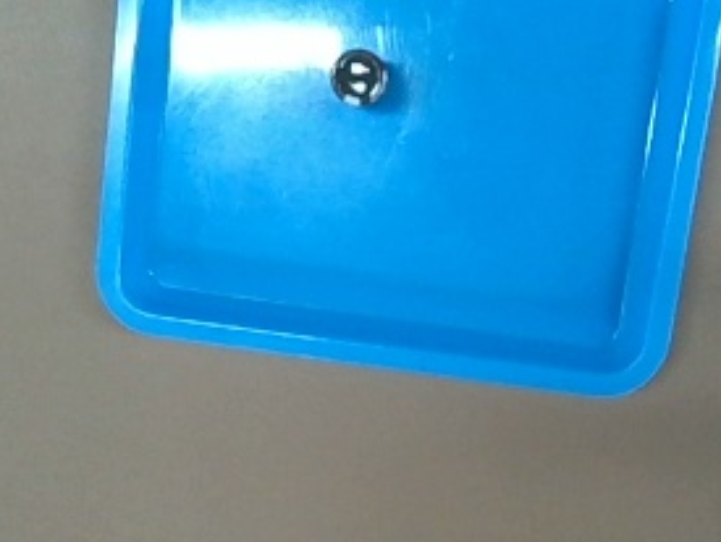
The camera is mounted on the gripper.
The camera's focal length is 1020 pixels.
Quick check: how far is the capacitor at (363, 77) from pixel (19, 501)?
I'd say 34.5 centimeters.

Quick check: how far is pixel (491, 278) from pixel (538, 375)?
I'd say 6.5 centimeters.

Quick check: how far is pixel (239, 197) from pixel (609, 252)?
I'd say 22.2 centimeters.

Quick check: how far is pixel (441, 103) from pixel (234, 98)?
I'd say 12.1 centimeters.

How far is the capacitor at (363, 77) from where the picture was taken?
54.6 centimeters from the camera.

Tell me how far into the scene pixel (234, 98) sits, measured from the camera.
Approximately 60.2 centimeters.

